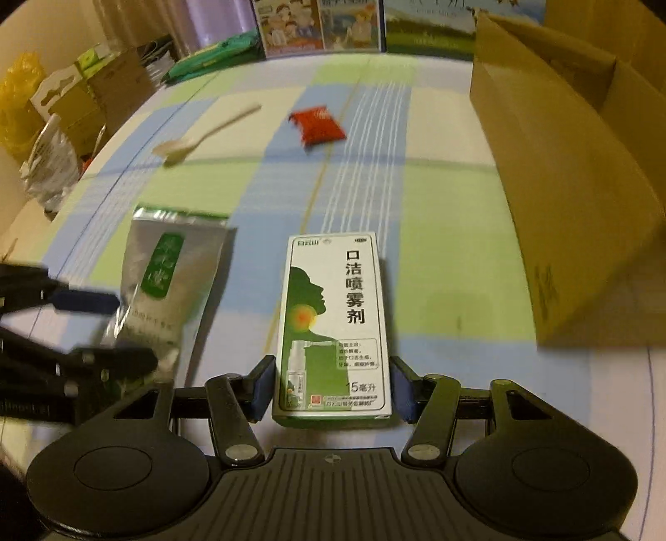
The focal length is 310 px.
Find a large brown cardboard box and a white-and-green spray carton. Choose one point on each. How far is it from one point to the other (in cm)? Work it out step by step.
Large brown cardboard box: at (574, 126), depth ≈ 11.1 cm
White-and-green spray carton: at (331, 356), depth ≈ 12.8 cm
Difference across the image ≈ 17.2 cm
Depth difference = 12.8 - 11.1 = 1.7 cm
Distance = √(difference across the image² + depth difference²) = √(17.2² + 1.7²) = 17.3 cm
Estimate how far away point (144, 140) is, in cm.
37.6
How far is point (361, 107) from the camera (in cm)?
33.0
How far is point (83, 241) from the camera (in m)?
0.28
